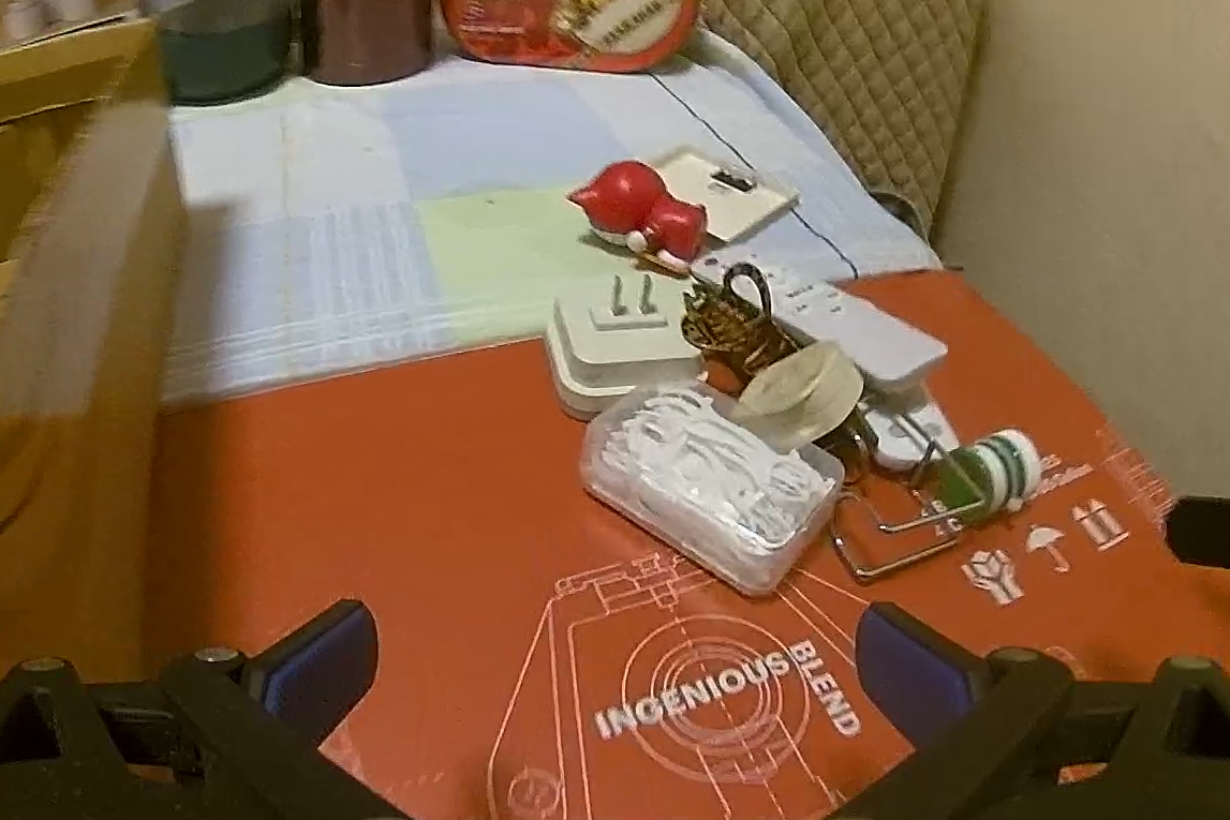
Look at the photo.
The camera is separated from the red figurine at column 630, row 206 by 40 centimetres.
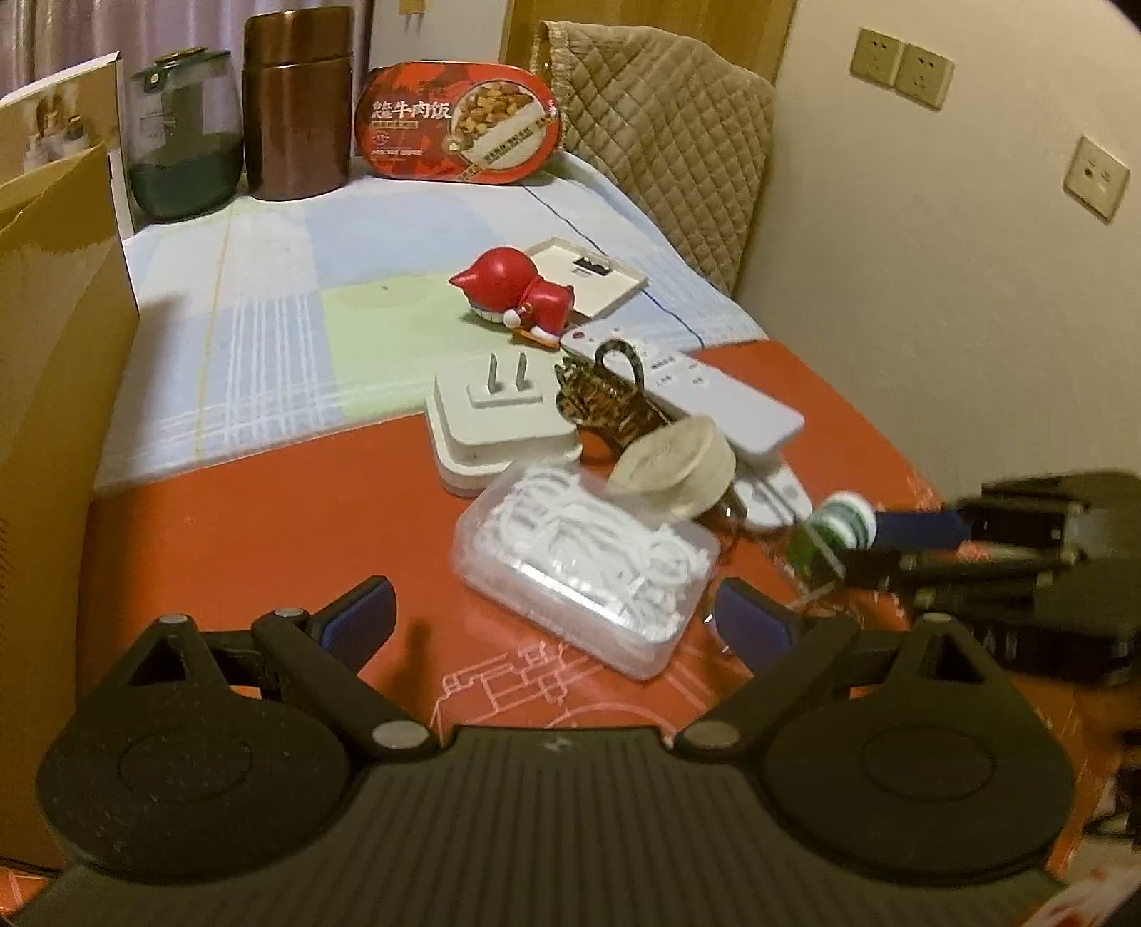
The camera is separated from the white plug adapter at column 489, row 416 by 22 centimetres.
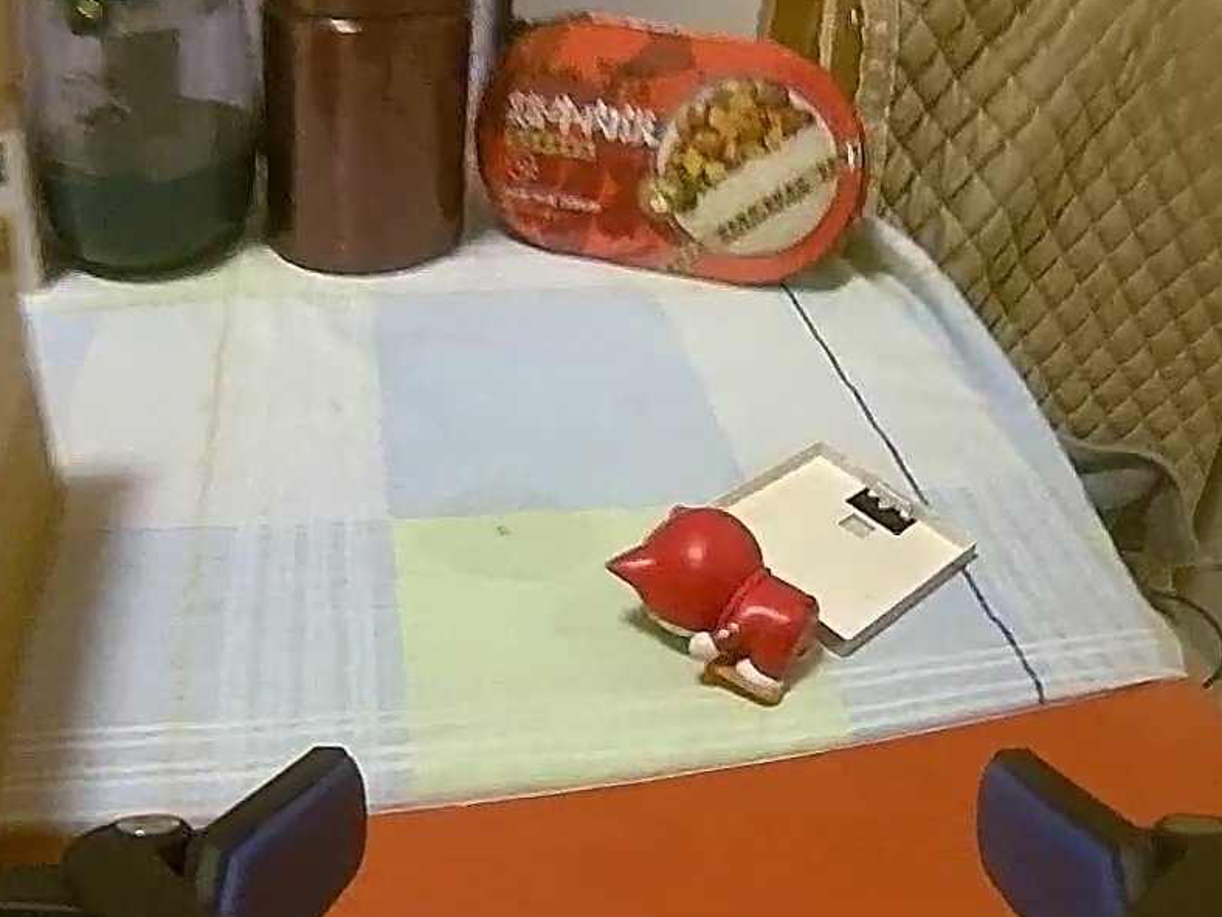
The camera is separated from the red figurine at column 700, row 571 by 39 centimetres.
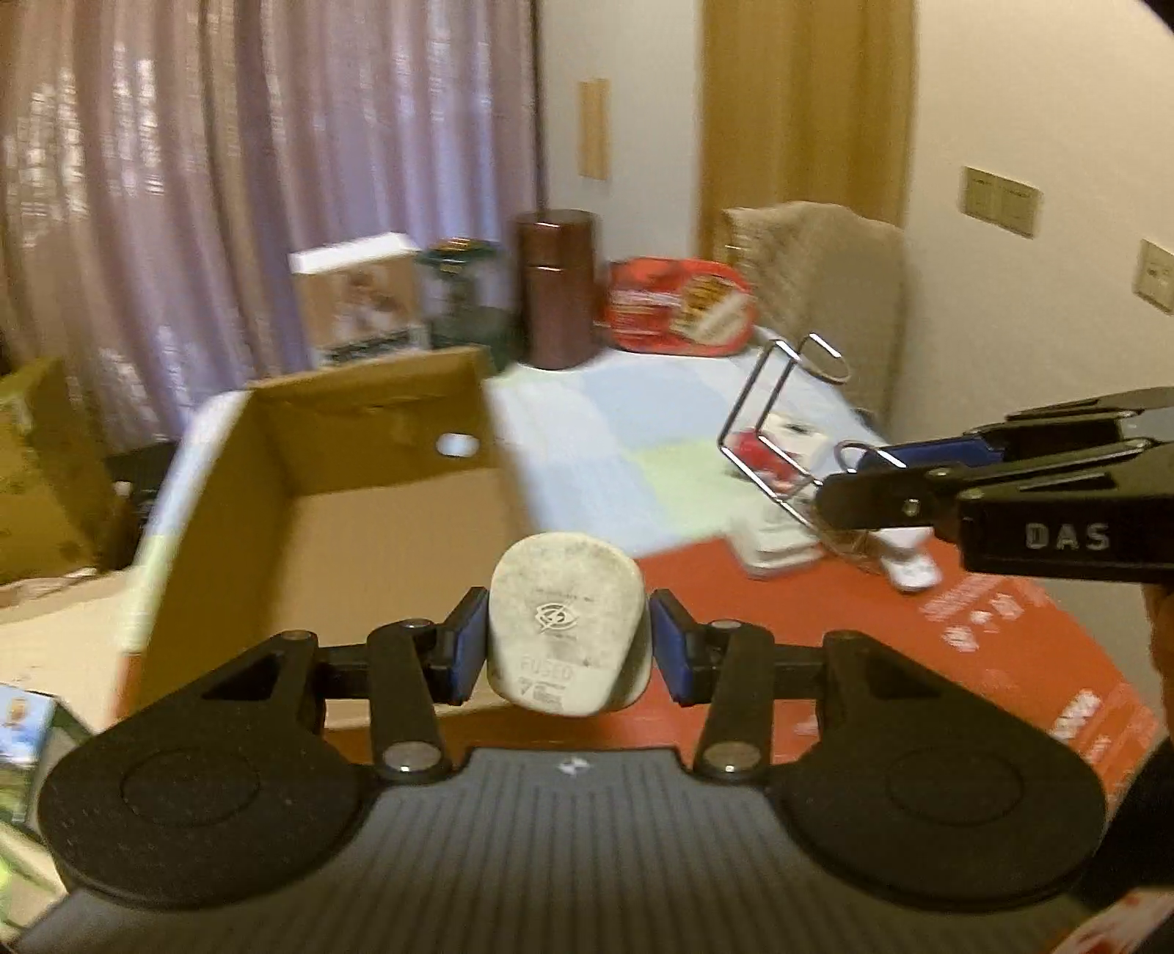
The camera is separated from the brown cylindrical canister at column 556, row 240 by 62 centimetres.
